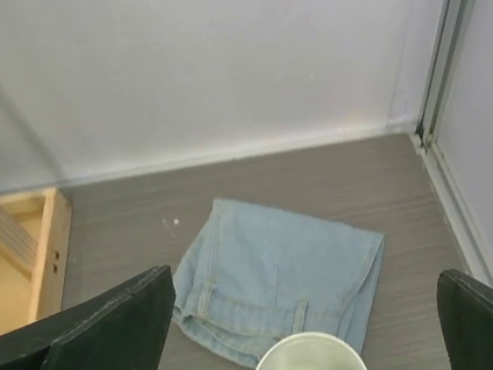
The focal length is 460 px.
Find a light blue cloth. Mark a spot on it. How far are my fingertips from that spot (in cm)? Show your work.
Where the fingertips would meet: pixel (303, 277), depth ≈ 14.9 cm
Light blue cloth: pixel (265, 275), depth ≈ 60.7 cm
Forward = object depth - fingertip depth = 60.7 - 14.9 = 45.8 cm
Right of the fingertips ≈ -5.7 cm
Down from the fingertips ≈ 5.1 cm
Total distance = sqrt(forward^2 + right^2 + down^2) = sqrt(45.8^2 + (-5.7)^2 + 5.1^2) = 46.4 cm
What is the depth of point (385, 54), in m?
0.68
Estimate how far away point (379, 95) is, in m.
0.74
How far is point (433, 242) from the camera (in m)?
0.65
